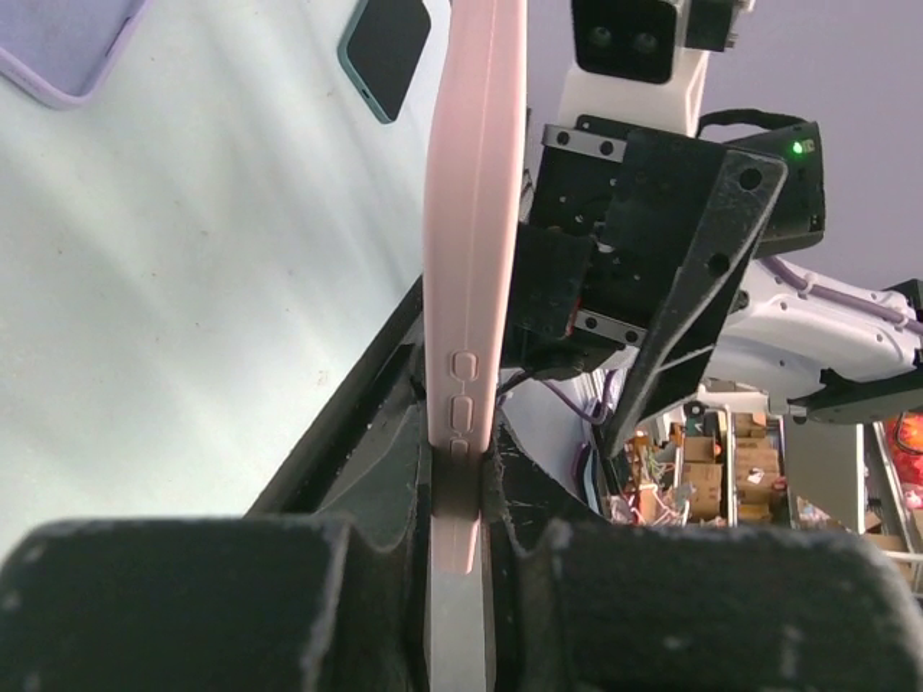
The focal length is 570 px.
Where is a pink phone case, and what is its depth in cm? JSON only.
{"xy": [479, 118], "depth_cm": 7.6}
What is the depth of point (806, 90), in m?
0.566
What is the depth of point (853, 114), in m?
0.565
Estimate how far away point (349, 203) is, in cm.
41.8
